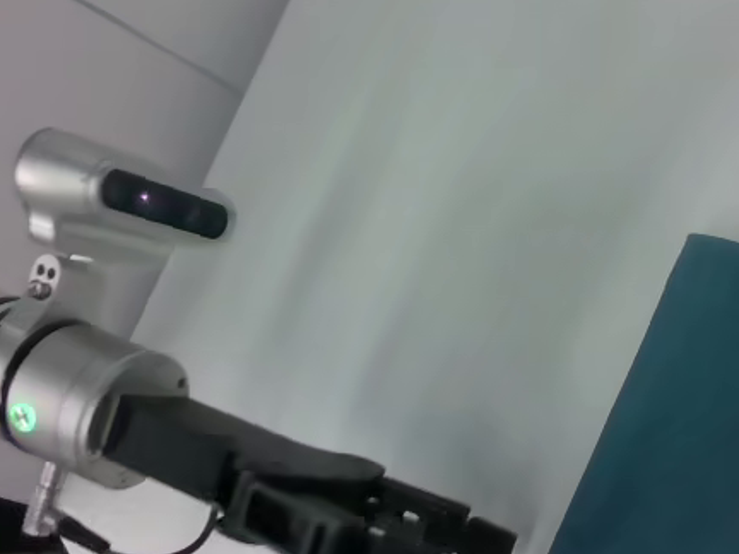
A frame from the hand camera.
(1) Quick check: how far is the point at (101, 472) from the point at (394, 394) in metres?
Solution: 0.149 meters
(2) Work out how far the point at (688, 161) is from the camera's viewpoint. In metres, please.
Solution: 0.410 meters
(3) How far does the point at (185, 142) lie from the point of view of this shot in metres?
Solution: 0.952 meters
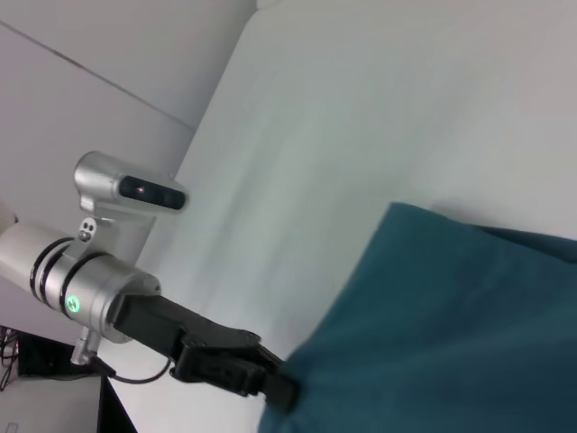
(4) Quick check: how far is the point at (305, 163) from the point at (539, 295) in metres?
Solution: 0.315 meters
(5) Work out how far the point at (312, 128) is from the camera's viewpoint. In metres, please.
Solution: 0.592 meters
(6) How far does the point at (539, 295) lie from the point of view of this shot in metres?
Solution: 0.302 meters
